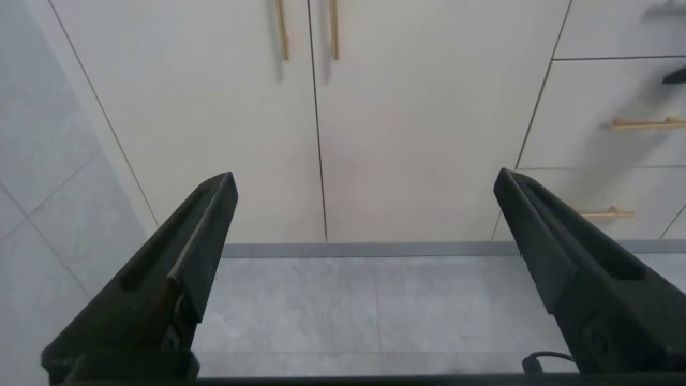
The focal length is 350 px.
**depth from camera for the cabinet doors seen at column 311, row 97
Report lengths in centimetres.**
63.7 cm, roughly.

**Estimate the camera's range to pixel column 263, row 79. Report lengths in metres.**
0.615 m from the camera.

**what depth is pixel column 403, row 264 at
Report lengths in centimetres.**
Maybe 95.7 cm.

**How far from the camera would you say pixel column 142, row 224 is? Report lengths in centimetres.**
The depth is 81.7 cm.

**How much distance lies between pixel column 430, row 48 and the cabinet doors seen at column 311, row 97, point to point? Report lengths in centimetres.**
Roughly 22.0 cm.

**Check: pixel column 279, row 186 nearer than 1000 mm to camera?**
yes

